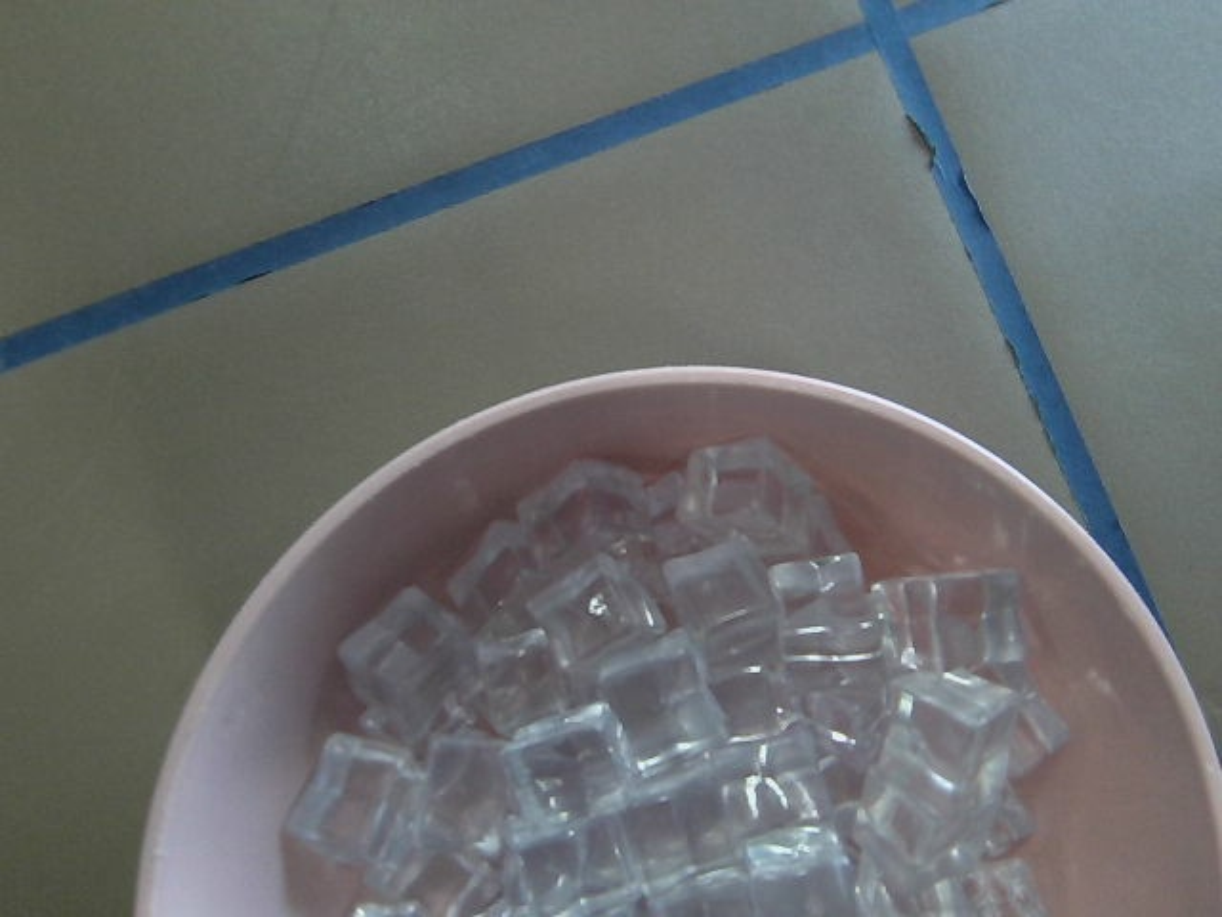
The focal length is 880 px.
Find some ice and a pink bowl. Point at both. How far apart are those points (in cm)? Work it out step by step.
Ice: pixel (655, 688), depth ~ 20.2 cm
Pink bowl: pixel (1127, 803), depth ~ 18.8 cm
Difference in the image plane ~ 10.2 cm
Depth difference = 20.2 - 18.8 = 1.4 cm
Total distance = sqrt(difference in the image plane**2 + depth difference**2) = sqrt(10.2**2 + 1.4**2) = 10.3 cm
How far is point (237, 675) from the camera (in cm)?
16.4
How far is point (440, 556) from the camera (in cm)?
21.5
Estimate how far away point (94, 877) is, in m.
0.247
